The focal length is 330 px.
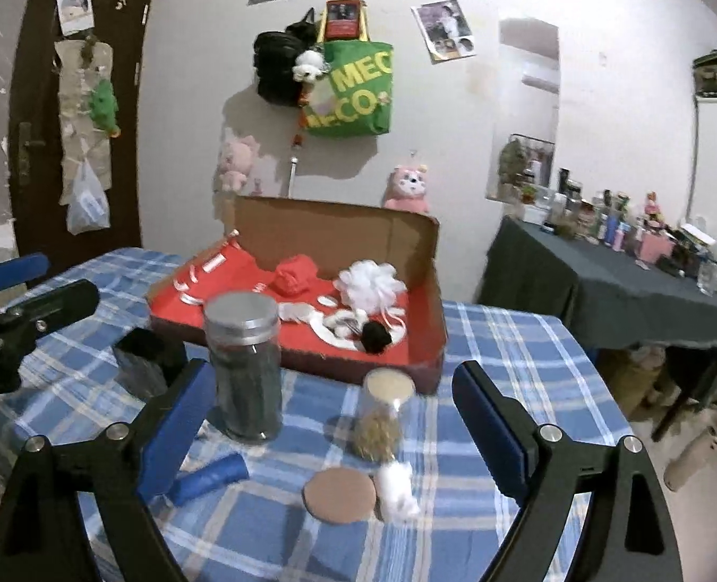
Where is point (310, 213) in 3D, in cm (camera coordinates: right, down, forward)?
(-8.0, -13.1, 54.1)

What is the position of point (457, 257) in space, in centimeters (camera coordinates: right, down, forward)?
(44.1, -14.3, 140.7)

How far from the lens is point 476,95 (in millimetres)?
1108

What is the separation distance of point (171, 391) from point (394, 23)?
1.476m

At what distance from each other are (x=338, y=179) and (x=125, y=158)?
1.135 metres

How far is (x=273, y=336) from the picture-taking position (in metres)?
0.229

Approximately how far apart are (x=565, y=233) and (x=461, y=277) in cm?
52.5

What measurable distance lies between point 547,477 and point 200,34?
71.32 inches

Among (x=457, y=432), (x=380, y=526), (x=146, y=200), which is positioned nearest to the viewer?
(x=380, y=526)

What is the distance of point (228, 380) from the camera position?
0.228 m

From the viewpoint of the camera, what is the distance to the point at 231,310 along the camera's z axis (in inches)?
8.81

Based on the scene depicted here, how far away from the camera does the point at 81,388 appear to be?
0.815 feet

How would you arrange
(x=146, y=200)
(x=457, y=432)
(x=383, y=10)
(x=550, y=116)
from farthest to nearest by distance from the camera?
(x=146, y=200) → (x=550, y=116) → (x=383, y=10) → (x=457, y=432)

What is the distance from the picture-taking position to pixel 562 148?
113.6cm

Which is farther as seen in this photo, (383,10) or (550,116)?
(550,116)

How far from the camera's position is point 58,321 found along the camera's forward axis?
0.100 m

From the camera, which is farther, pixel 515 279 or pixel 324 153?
pixel 324 153

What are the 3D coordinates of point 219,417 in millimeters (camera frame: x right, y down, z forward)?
(-131, 123, 279)

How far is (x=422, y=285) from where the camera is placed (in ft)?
1.831

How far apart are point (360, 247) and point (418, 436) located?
344mm

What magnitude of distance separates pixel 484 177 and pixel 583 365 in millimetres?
1060

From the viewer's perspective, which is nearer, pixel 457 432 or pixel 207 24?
pixel 457 432

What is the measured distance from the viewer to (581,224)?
1.055 meters
